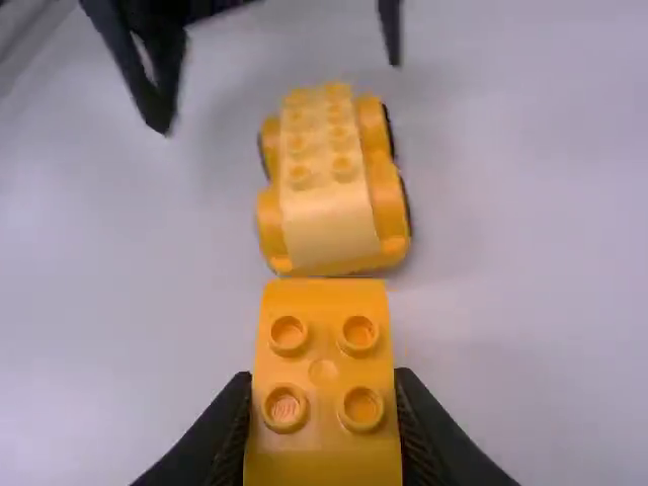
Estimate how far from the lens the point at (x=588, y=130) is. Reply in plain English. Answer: Maybe 18.3 centimetres.
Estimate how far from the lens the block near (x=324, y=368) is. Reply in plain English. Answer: Maybe 8.9 centimetres.
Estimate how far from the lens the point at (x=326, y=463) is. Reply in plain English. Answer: Maybe 7.9 centimetres.
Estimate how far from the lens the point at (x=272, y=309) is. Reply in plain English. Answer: Maybe 9.8 centimetres.
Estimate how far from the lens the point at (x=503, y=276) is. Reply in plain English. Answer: Maybe 15.1 centimetres.
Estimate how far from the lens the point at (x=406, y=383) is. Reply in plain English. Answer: Maybe 8.3 centimetres.
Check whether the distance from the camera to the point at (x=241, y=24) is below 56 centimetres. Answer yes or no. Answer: yes
